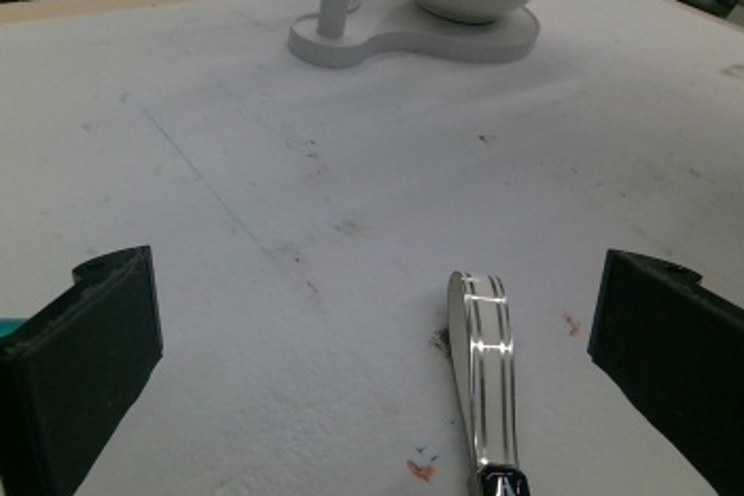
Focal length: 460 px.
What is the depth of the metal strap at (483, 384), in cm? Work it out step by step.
Actual span: about 2.0 cm
Edges: (455, 387), (515, 381)
Span in the image = sqrt((515 - 455)^2 + (387 - 381)^2) = 60 px
Distance = focal length * actual span / span in the image = 460 * 2.0 / 60 = 15.3 cm
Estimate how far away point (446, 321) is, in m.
0.192
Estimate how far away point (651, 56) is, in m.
0.440
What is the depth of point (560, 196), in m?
0.263
